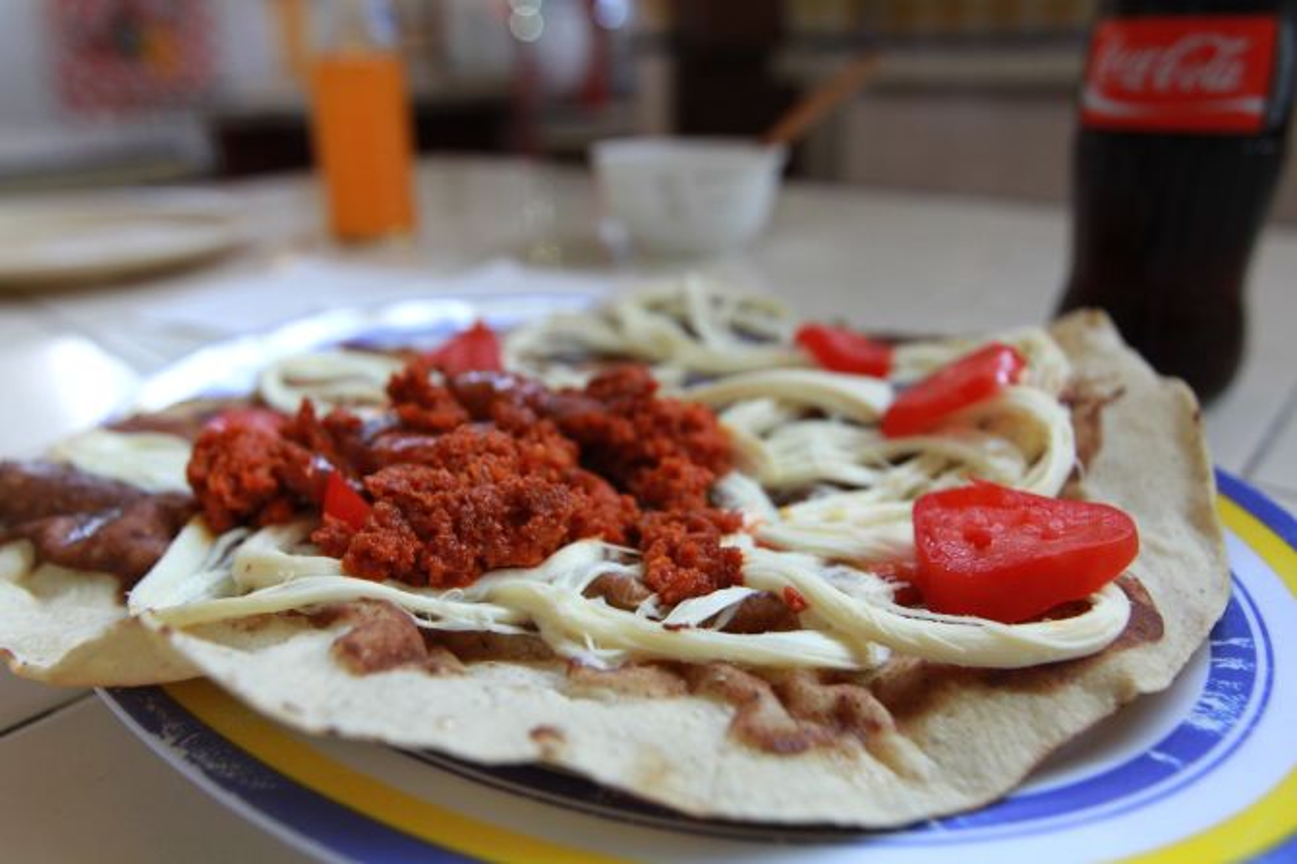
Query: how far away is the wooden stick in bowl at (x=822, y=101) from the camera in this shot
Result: 85 cm
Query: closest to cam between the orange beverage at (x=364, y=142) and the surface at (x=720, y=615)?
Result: the surface at (x=720, y=615)
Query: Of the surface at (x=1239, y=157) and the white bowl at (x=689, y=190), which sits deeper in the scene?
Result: the white bowl at (x=689, y=190)
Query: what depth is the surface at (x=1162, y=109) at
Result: 54 cm
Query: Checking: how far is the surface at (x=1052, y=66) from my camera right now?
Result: 125 cm
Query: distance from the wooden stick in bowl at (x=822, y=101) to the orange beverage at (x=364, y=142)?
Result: 28 cm
